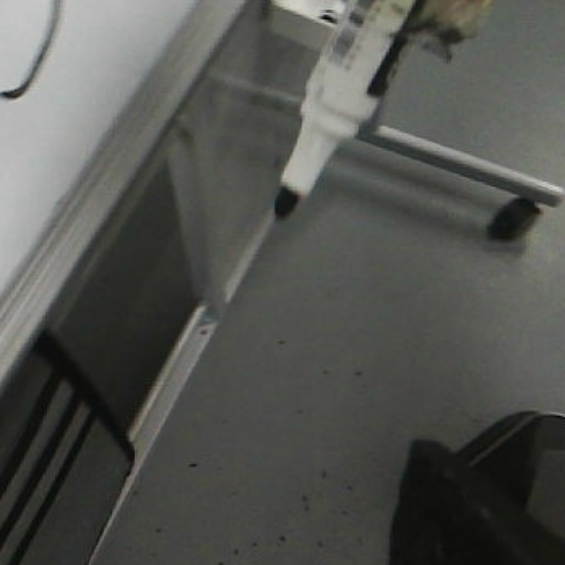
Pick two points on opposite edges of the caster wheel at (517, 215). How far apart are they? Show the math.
Actual size ≈ 6.7 cm
Edges: (498, 239), (529, 201)
Size in the image = √((529 - 498)² + (239 - 201)²) = 49 px
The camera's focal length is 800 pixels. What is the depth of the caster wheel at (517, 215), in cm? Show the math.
Depth = focal length · actual size / size in the image = 800 · 6.7 / 49 = 109.4 cm
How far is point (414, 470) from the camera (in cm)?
10.5
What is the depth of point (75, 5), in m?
0.29
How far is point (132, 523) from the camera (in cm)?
104.8
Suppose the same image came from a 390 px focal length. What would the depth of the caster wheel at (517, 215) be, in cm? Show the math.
Depth = focal length · actual size / size in the image = 390 · 6.7 / 49 = 53.3 cm
